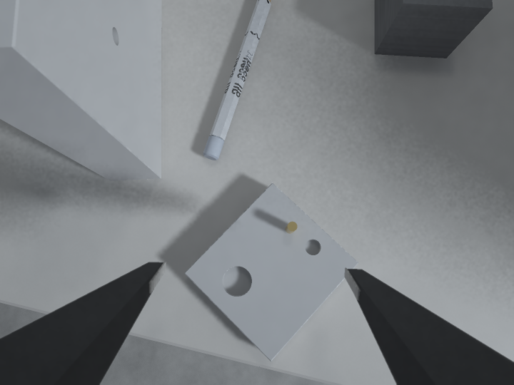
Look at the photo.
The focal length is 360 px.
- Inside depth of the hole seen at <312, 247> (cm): 0.5
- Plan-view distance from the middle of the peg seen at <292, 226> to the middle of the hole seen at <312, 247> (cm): 1.6
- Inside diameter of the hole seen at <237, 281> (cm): 1.6
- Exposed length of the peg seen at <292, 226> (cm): 1.5
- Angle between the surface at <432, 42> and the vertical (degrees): 0
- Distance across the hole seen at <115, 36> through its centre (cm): 0.7
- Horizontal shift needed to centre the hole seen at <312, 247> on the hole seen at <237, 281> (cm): 4.5
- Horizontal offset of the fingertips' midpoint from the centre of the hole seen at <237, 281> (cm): 1.2
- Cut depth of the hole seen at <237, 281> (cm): 0.7
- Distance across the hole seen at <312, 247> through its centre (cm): 0.9
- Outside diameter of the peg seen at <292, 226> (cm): 0.5
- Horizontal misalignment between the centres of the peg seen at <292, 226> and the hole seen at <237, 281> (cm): 4.0
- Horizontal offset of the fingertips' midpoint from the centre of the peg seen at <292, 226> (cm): 2.8
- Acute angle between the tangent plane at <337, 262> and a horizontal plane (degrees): 0
